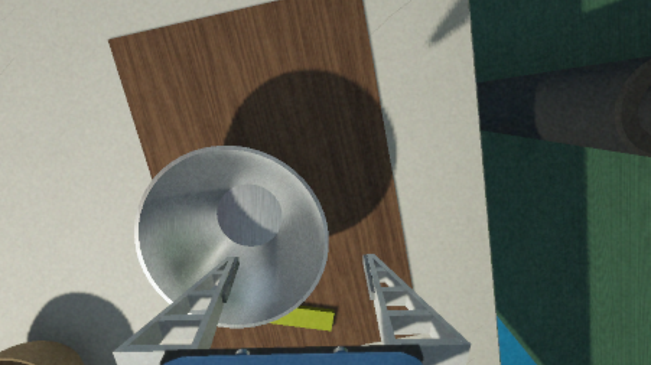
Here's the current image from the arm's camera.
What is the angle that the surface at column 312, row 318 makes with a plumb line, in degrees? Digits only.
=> 88
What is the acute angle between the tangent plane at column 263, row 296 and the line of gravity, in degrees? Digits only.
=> 33
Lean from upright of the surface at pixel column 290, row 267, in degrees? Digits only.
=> 37
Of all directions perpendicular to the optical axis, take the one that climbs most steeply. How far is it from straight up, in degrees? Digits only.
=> 76
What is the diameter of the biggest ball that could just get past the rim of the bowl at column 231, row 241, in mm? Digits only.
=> 148
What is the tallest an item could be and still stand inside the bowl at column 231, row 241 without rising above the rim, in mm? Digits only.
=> 59
